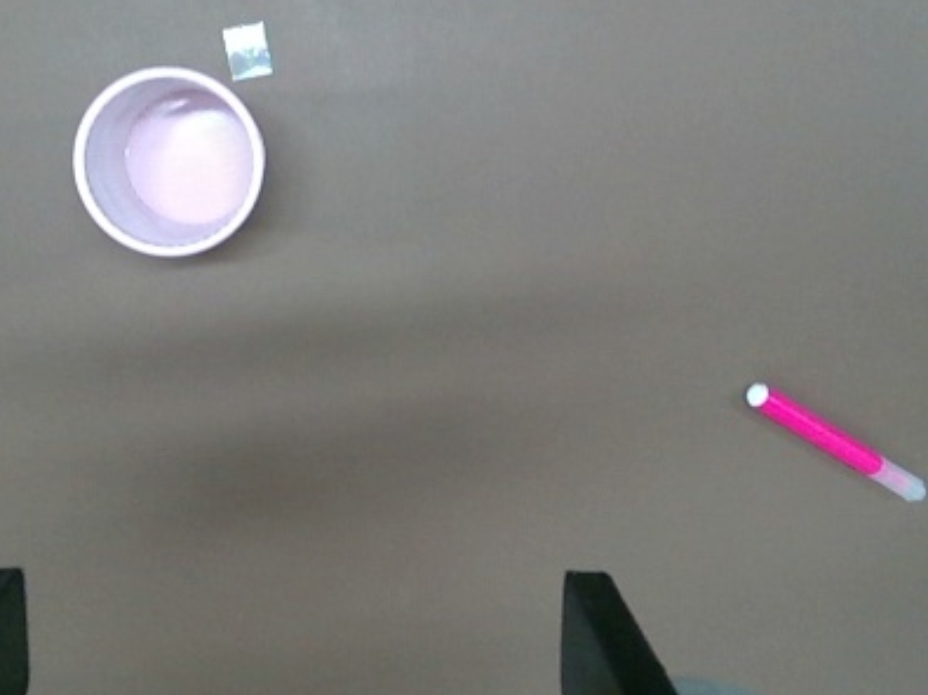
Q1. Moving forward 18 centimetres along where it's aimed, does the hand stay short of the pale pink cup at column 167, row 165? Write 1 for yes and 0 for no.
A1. 1

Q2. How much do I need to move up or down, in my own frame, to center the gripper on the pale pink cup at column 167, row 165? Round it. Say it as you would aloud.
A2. eight centimetres up

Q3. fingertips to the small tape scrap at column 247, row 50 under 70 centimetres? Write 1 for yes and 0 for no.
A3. 1

